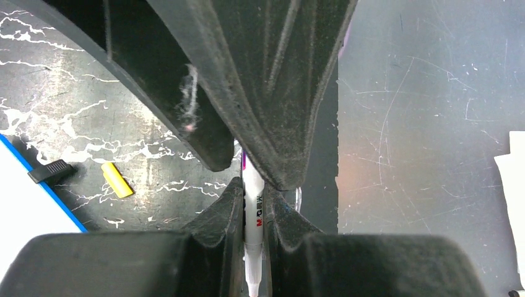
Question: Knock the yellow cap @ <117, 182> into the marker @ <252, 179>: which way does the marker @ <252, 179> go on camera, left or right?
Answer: right

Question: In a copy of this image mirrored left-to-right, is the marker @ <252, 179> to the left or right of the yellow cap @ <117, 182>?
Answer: left

